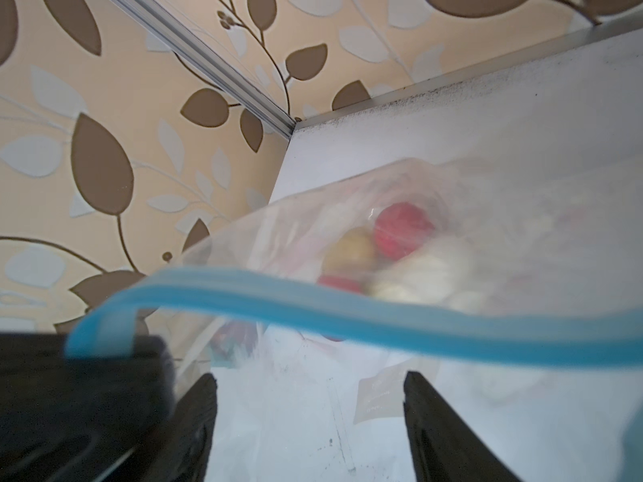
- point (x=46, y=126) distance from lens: 38.3 centimeters.
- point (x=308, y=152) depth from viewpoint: 53.2 centimeters.
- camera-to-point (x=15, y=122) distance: 36.1 centimeters.
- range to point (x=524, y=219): 25.5 centimeters.
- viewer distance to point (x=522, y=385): 22.3 centimeters.
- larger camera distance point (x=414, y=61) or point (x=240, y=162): Point (x=240, y=162).
